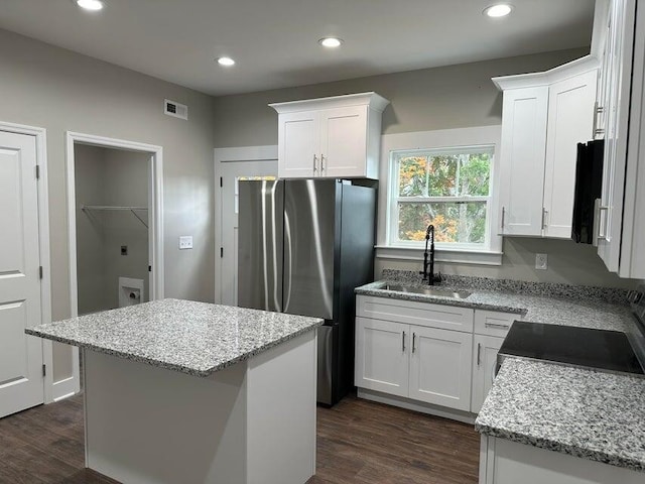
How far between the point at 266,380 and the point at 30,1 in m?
2.57

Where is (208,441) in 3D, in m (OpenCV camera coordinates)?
(-0.52, 0.91, 2.02)

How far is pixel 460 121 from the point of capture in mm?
3564

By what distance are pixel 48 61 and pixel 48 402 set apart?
2.58m

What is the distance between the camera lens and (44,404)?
3.36 m

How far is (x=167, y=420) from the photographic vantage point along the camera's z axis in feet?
7.00

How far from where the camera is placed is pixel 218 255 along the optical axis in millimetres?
4809

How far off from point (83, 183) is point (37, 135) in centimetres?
249

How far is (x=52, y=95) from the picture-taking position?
10.9 ft

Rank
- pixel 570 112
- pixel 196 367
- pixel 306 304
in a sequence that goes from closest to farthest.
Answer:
pixel 196 367 < pixel 570 112 < pixel 306 304

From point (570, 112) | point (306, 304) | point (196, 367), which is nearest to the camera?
point (196, 367)

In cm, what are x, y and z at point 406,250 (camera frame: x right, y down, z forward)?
(72, 7, 380)

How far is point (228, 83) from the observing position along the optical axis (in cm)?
422

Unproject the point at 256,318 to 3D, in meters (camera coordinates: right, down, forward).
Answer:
(-0.36, 0.41, 2.41)

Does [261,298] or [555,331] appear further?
[261,298]

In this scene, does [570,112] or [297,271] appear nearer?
[570,112]

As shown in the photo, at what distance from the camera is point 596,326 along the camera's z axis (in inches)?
93.2

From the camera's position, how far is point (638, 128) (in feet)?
3.66

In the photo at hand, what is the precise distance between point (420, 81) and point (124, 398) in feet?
10.4

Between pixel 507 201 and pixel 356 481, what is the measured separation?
2055 millimetres

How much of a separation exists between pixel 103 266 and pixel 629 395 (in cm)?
581

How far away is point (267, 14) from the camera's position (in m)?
2.71
